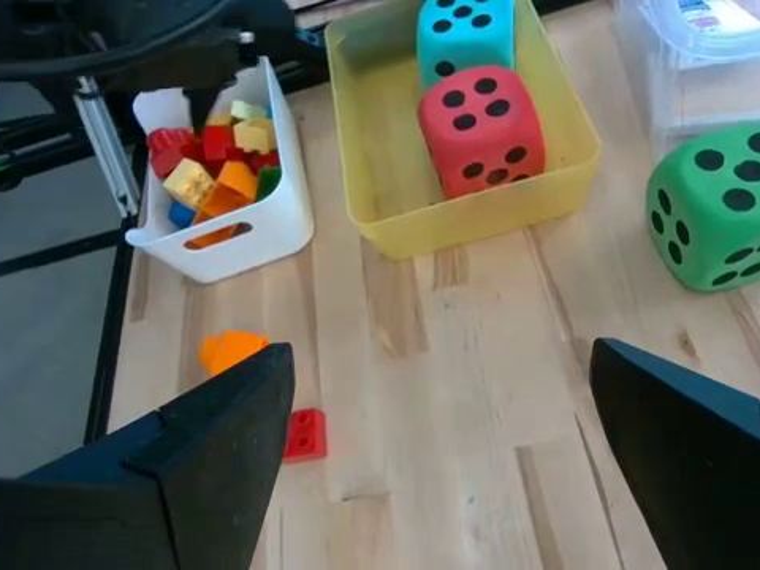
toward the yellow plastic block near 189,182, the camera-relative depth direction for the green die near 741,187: farther
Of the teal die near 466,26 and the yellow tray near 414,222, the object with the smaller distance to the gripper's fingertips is the yellow tray.
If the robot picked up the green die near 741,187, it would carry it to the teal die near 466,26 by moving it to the left in the frame.
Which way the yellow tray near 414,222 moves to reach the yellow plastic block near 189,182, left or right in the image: left.
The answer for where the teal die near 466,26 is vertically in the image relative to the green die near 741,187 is up.
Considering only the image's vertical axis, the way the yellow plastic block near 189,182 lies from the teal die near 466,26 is down.
